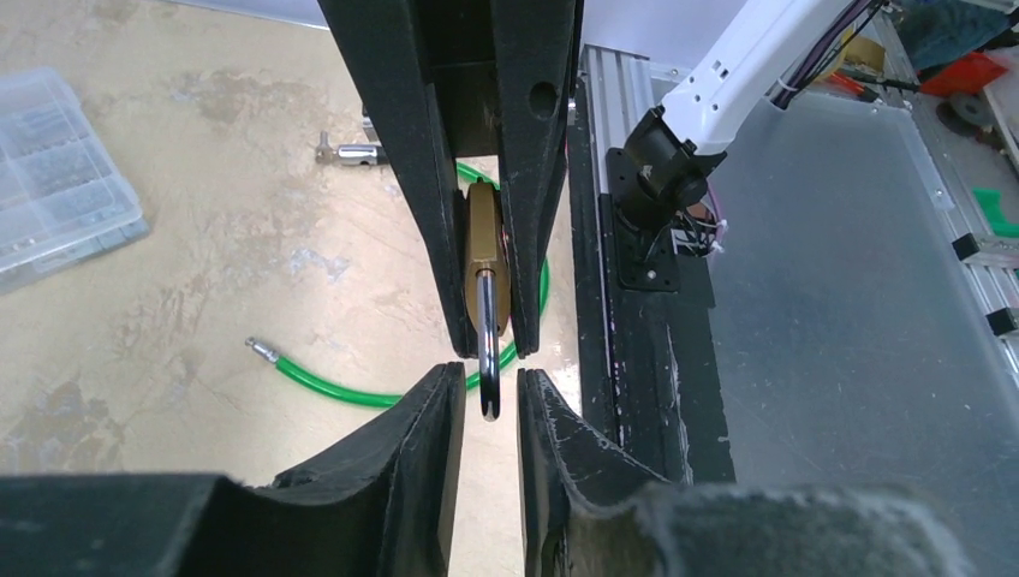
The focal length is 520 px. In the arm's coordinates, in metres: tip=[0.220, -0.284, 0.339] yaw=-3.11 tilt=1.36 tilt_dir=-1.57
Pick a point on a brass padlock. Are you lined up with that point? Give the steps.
Brass padlock: at (483, 257)
Going straight down, the gripper lands at: (490, 376)
Error right in the picture ≈ -0.005 m
Error up in the picture ≈ 0.024 m
Picture right, in the arm's axes = (cos(yaw), sin(yaw)) = (cos(-3.11), sin(-3.11)) = (-1.000, -0.032)
Picture up, in the arm's axes = (-sin(yaw), cos(yaw)) = (0.032, -1.000)
Move = error right · picture right + error up · picture up = -0.005 · (-1.000, -0.032) + 0.024 · (0.032, -1.000) = (0.006, -0.024) m
Goal = tip + move = (0.220, -0.284) + (0.006, -0.024) = (0.226, -0.308) m
Distance to move = √(0.006² + (-0.024)²) = 0.025 m
Lined up (within 0.02 m)? 0.025 ≥ 0.02, so no
